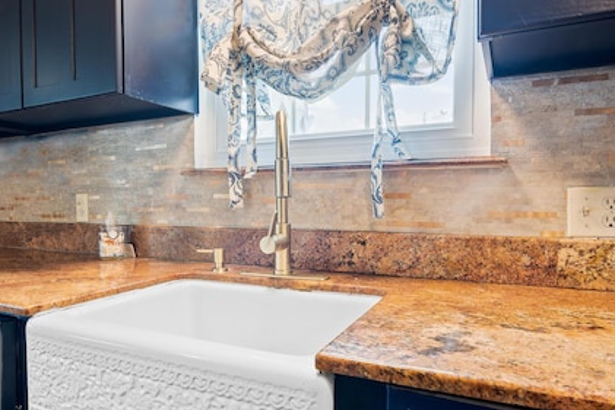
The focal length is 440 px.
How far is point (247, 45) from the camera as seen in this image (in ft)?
4.27

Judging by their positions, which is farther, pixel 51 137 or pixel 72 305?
pixel 51 137

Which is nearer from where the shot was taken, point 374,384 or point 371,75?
point 374,384

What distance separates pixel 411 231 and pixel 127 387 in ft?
2.64

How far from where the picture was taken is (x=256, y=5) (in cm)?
132

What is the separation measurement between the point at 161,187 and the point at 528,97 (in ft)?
3.89

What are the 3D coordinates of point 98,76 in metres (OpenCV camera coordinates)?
(-0.61, -0.37, 1.27)

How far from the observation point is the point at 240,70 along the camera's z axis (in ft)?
4.44

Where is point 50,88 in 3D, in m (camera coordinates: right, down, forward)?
(-0.81, -0.37, 1.37)

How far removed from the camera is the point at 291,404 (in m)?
0.59

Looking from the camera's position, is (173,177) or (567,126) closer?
(567,126)

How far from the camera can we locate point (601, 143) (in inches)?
41.5

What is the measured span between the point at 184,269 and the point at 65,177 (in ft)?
2.80

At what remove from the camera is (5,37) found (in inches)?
58.0

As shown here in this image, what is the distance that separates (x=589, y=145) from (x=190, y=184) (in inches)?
45.7

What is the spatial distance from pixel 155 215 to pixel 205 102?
447mm

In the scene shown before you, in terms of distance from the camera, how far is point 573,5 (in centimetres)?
77

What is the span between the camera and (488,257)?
3.70 ft

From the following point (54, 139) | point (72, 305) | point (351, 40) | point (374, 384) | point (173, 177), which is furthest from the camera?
point (54, 139)

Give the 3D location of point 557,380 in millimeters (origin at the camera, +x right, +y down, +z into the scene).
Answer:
(289, 204, 526)

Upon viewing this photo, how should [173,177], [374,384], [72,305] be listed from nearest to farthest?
1. [374,384]
2. [72,305]
3. [173,177]

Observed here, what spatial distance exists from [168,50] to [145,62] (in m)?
0.11

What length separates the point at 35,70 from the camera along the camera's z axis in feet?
4.61
